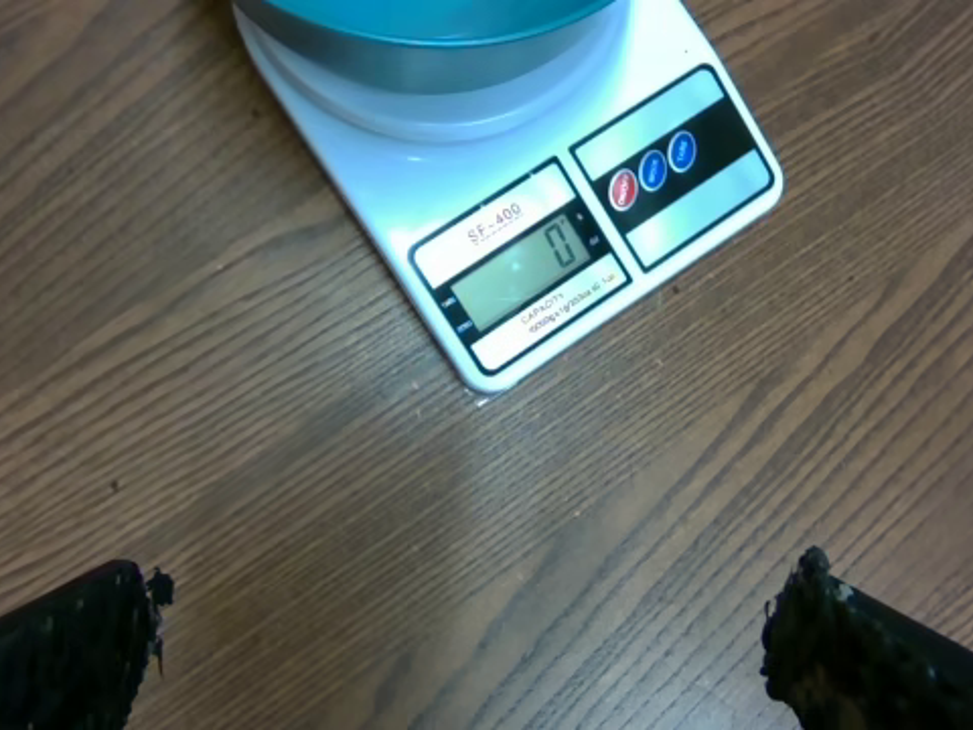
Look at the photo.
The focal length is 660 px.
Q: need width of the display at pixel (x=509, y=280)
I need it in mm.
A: around 21 mm
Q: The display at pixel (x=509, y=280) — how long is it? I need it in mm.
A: around 51 mm
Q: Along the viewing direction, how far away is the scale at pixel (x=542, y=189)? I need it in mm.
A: around 246 mm
